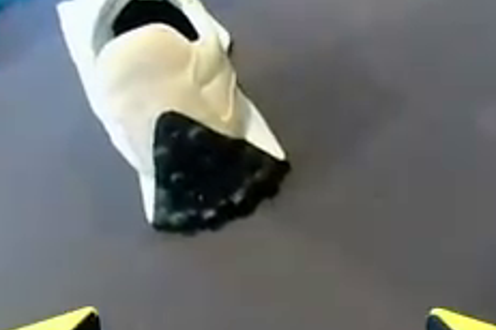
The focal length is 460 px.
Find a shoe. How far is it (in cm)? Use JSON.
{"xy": [149, 50], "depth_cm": 20.3}
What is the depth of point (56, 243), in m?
0.29
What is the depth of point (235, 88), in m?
0.26
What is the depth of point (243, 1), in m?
0.43
